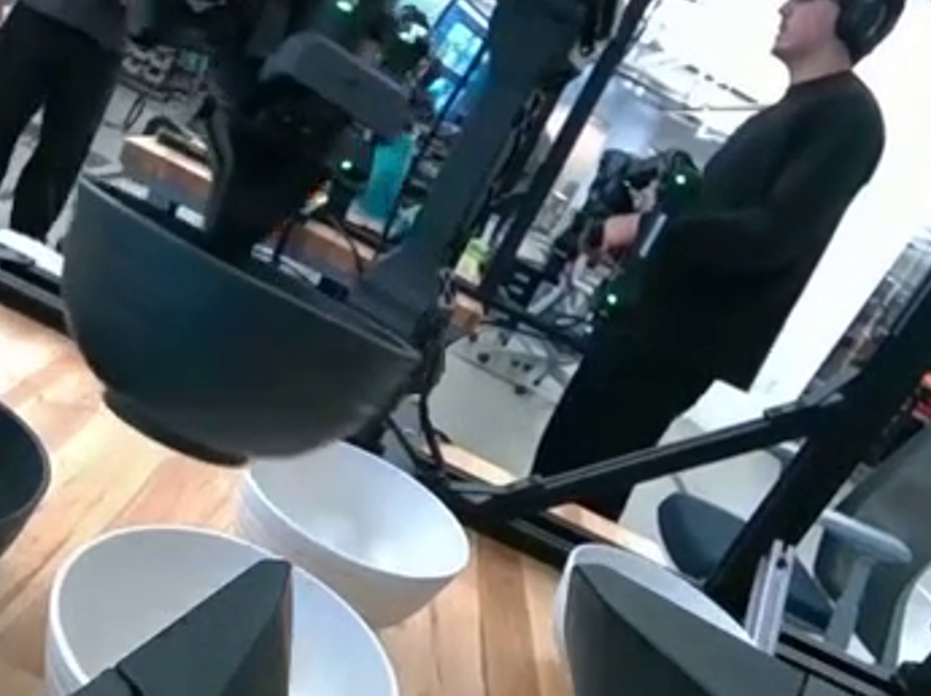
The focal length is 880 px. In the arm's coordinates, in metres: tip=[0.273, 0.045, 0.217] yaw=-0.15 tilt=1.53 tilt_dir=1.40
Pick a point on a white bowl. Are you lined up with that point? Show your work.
White bowl: pixel (133, 581)
Going straight down, the gripper lands: below the image
Offset right in the image: about -0.045 m
Offset up in the image: about 0.260 m
Image right, in the arm's axes = (cos(yaw), sin(yaw)) = (cos(-0.15), sin(-0.15)) = (0.989, -0.149)
Image up, in the arm's axes = (-sin(yaw), cos(yaw)) = (0.149, 0.989)
Move = offset right * image right + offset up * image up = -0.045 * (0.989, -0.149) + 0.260 * (0.149, 0.989) = (-0.006, 0.264) m
New position = tip + move = (0.273, 0.045) + (-0.006, 0.264) = (0.267, 0.309) m
Length of the move = sqrt((-0.006)^2 + 0.264^2) = 0.264 m
Lined up (within 0.02 m)? 0.264 >= 0.02, so no
